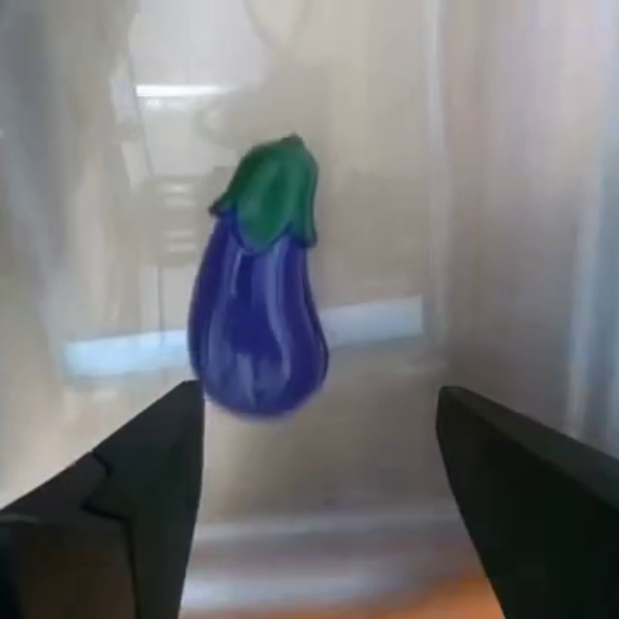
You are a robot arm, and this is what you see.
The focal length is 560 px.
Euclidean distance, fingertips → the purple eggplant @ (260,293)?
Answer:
3.5 centimetres in a straight line.
